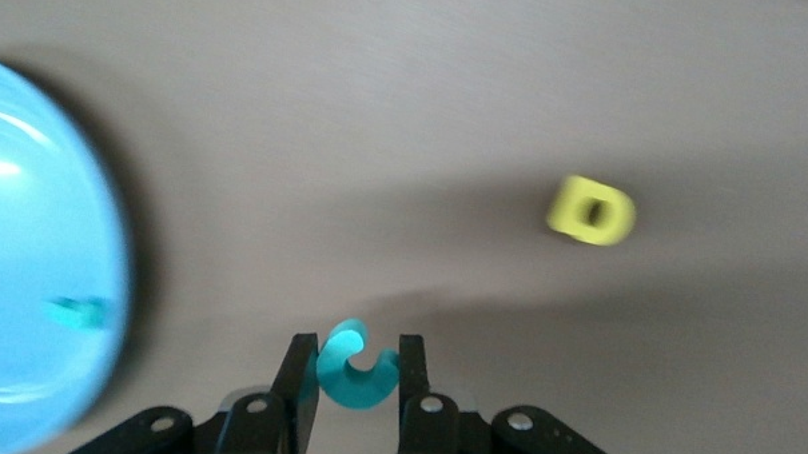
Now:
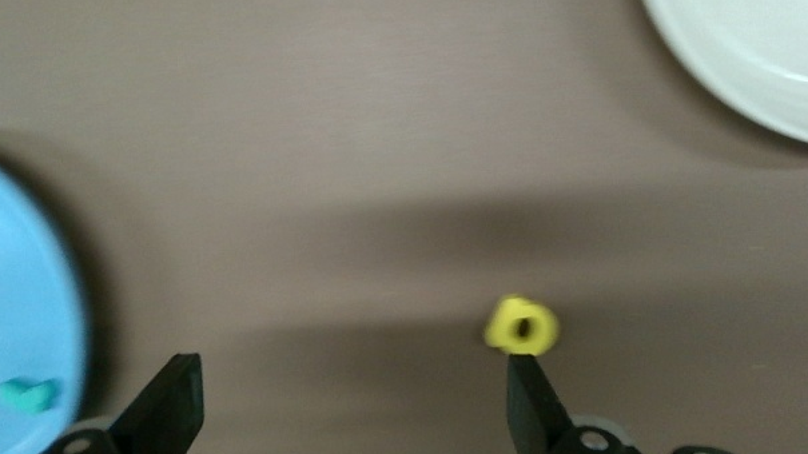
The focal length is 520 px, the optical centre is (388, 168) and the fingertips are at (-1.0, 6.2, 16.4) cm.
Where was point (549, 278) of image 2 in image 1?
[622, 155]
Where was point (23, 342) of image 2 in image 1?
[67, 259]
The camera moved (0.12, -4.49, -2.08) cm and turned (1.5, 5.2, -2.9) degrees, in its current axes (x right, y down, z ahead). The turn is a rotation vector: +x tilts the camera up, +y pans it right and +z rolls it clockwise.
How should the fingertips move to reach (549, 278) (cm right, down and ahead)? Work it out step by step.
Same point in image 1: (622, 155)
Lens distortion: small
With the camera's turn undone = (622, 155) rotated by (-1.5, -5.2, 2.9) degrees = (567, 179)
Shift in y = 179 - 278 = -99 px
Pixels from centre = 179 - 168 = 11 px
Depth = (focal length · move down - pixels from centre · move ahead) / shift = (520 · (-4.49) - 11 · (-2.08)) / (-99) = (-2334.8 - (-22.88)) / (-99) = -2311.92 / (-99) = 23.4 cm
Right of the camera = (x - centre x) · depth / focal length = (549 - 388) · 23.4 / 520 = 7.2 cm
Down from the camera = (y - centre y) · depth / focal length = (278 - 168) · 23.4 / 520 = 5.0 cm
From the fingertips = (right, down, depth) - fingertips = (7.2, 5.0, 23.4) - (-1.0, 6.2, 16.4) = (8.2, -1.2, 7.0) cm
Would closing now pinch that exact spot? no
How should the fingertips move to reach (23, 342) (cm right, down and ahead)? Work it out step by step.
Same point in image 1: (67, 259)
Lens distortion: small
With the camera's turn undone = (67, 259) rotated by (-1.5, -5.2, 2.9) degrees = (-9, 261)
Shift in y = 261 - 342 = -81 px
Pixels from centre = 261 - 168 = 93 px
Depth = (focal length · move down - pixels from centre · move ahead) / shift = (520 · (-4.49) - 93 · (-2.08)) / (-81) = (-2334.8 - (-193.44)) / (-81) = -2141.36 / (-81) = 26.4 cm
Right of the camera ≈ -18.8 cm
Down from the camera ≈ 9.0 cm
From the fingertips = (right, down, depth) - fingertips = (-18.8, 9.0, 26.4) - (-1.0, 6.2, 16.4) = (-17.8, 2.8, 10.0) cm
Would closing now pinch that exact spot? no
